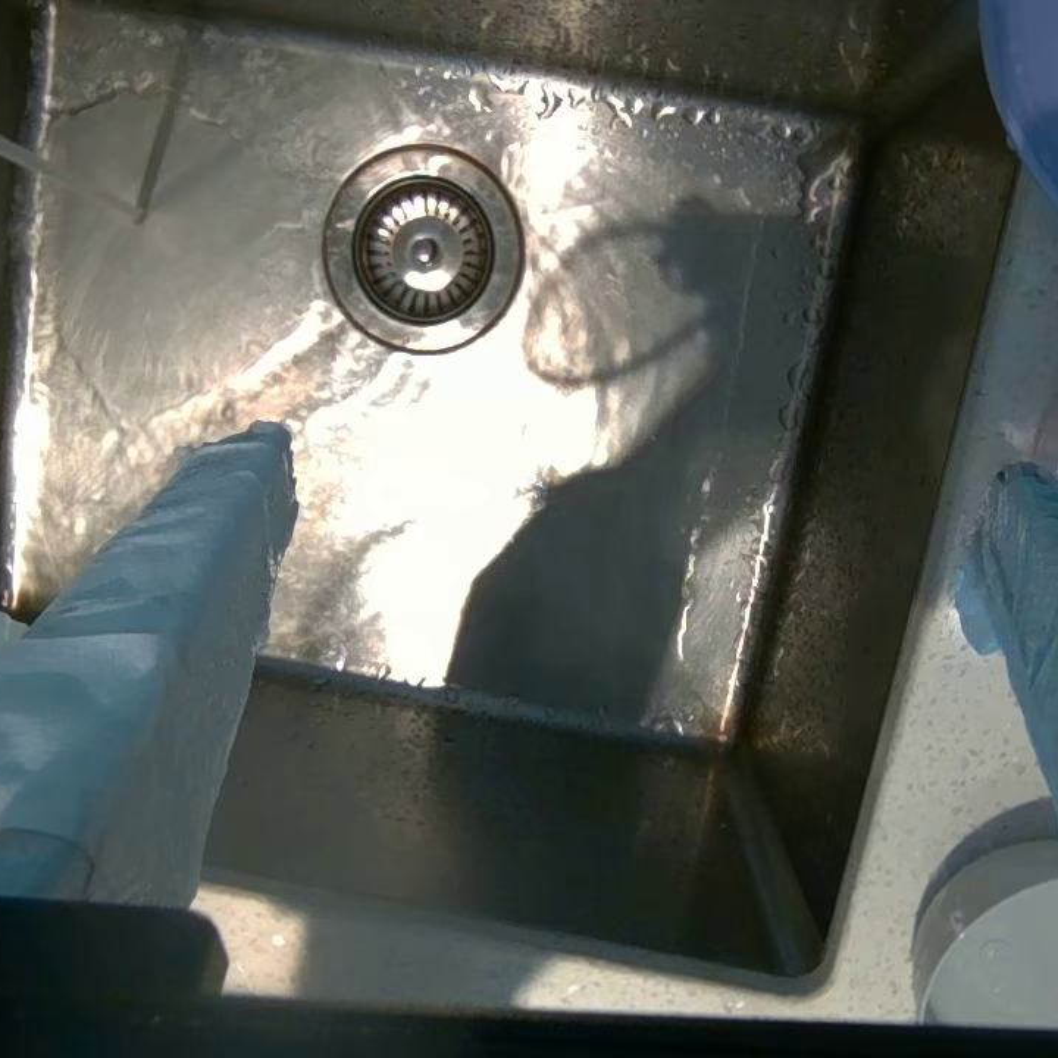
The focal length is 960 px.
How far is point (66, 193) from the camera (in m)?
0.560
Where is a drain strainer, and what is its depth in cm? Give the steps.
Pixel: (420, 218)
Edge pixels: (422, 147), (422, 350)
Span in the image = 350 - 147 = 203 px
Actual span ≈ 11.5 cm
Depth = focal length × actual span / span in the image = 960 × 11.5 / 203 = 54.4 cm
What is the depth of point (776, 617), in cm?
55.1
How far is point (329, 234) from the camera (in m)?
0.559
